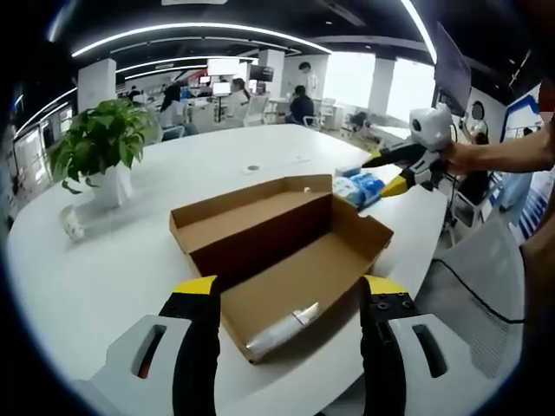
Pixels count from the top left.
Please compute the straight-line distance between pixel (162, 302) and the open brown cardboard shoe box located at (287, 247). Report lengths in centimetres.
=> 25.1
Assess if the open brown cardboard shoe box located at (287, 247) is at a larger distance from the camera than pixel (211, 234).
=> Yes
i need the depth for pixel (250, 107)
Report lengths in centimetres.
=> 226.3
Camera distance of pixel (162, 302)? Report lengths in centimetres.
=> 21.5
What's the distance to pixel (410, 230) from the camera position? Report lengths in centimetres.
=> 42.3
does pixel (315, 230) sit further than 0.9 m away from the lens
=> No
